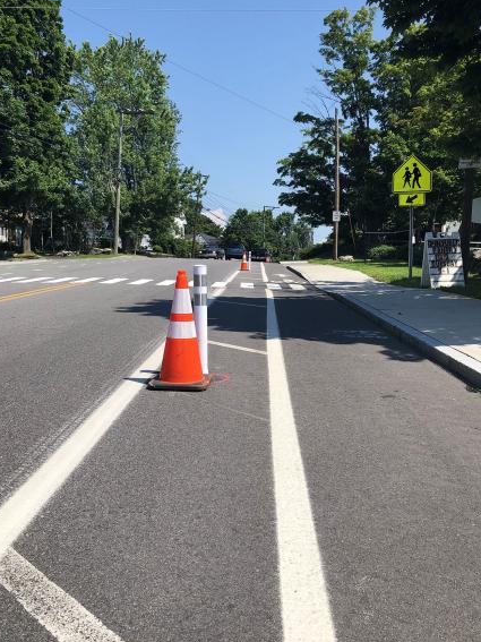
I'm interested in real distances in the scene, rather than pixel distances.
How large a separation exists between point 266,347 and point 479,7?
5282 mm

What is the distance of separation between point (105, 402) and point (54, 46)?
4531 centimetres

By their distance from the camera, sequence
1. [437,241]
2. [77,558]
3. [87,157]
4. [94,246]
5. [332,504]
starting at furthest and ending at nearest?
[94,246] > [87,157] > [437,241] > [332,504] > [77,558]

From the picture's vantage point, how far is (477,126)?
1476 cm

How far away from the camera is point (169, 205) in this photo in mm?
59124

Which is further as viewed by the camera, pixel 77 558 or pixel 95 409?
pixel 95 409

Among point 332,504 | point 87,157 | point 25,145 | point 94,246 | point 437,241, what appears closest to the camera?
point 332,504

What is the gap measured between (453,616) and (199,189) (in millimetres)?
62533

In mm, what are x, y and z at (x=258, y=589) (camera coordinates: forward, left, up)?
(2721, -77, -1137)

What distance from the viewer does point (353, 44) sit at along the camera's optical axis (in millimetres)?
43724

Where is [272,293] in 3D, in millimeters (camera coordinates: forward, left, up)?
(17900, -882, 754)

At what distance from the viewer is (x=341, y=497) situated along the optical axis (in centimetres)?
369

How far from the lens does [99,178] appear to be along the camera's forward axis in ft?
173

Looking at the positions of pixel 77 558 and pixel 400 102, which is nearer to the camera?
pixel 77 558

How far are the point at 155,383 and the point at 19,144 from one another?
3967cm

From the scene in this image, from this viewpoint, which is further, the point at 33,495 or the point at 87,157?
the point at 87,157

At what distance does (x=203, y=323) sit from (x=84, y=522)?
3.50 m

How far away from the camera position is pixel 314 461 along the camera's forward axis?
428 cm

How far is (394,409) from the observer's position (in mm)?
5681

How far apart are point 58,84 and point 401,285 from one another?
3614cm

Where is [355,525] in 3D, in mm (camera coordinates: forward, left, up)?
(3326, -600, -1064)

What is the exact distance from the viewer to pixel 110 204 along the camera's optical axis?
53.7 metres

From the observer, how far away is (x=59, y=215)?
57.0m
